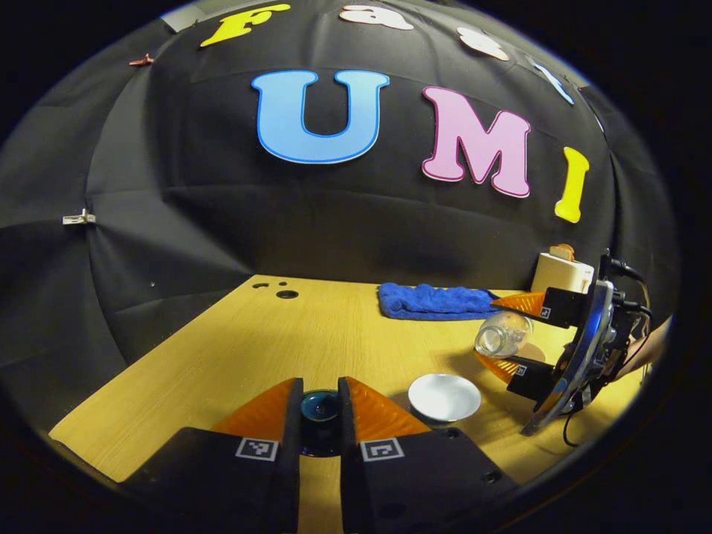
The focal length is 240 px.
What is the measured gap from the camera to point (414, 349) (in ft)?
1.278

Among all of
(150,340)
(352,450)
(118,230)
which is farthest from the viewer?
(150,340)

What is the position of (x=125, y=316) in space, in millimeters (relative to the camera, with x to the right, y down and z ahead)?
(-635, 157, 423)

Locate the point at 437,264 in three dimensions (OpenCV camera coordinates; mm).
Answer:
(236, -9, 670)

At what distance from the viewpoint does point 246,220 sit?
588mm

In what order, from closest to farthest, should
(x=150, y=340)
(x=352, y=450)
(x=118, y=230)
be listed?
(x=352, y=450) → (x=118, y=230) → (x=150, y=340)

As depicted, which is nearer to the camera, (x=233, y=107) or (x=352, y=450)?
(x=352, y=450)

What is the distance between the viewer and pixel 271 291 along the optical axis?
0.602 m

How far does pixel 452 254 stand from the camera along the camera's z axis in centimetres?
65.6

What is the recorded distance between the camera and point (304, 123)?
46.6 centimetres

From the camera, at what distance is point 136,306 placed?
460 millimetres

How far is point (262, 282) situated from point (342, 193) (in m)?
0.363

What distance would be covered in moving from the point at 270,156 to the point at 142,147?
16.11 inches

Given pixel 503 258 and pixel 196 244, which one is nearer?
pixel 196 244

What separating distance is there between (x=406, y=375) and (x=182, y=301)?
0.679m

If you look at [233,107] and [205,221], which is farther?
[205,221]

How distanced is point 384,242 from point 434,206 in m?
0.177

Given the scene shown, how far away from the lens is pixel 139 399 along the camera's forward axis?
5.98 inches

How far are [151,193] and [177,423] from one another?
2.197 ft

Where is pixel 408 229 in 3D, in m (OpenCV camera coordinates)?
(0.140, -0.111, 0.620)

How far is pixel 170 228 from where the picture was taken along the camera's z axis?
0.536m

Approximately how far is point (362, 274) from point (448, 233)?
0.278 m

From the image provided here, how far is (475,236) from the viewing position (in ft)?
2.063
